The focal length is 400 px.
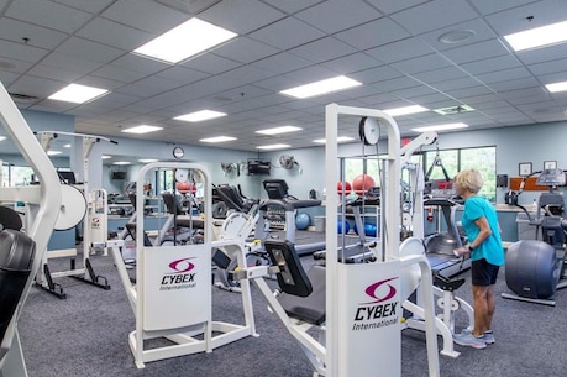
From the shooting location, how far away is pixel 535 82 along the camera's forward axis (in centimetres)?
617

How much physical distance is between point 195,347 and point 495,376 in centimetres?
214

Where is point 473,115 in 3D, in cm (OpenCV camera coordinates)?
(375, -142, 860)

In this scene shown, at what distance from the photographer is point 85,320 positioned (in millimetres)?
3740

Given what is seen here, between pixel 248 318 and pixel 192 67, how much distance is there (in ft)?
10.6

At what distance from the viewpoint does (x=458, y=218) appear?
9.03 m

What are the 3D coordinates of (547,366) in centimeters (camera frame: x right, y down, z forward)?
(189, 129, 302)

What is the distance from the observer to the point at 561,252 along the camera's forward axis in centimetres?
561

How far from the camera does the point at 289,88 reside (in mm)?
6253

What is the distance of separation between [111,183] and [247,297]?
15.3 meters

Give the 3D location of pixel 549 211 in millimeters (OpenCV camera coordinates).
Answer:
(3828, 367, 6270)

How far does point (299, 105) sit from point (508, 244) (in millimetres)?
5324

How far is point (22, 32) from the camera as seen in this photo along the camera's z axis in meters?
3.86

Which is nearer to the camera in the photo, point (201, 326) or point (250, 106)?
point (201, 326)

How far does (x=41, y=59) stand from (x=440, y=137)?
9.29 m

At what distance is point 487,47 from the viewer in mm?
4790

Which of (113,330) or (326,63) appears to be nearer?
(113,330)

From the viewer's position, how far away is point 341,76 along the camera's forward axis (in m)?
5.72

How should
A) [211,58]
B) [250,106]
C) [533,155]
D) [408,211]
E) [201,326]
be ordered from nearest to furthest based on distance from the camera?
[201,326]
[408,211]
[211,58]
[250,106]
[533,155]

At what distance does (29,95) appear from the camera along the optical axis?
20.0 feet

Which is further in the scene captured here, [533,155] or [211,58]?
[533,155]

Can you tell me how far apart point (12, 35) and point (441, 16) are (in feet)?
13.6

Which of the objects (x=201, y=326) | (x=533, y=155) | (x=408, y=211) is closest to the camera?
(x=201, y=326)
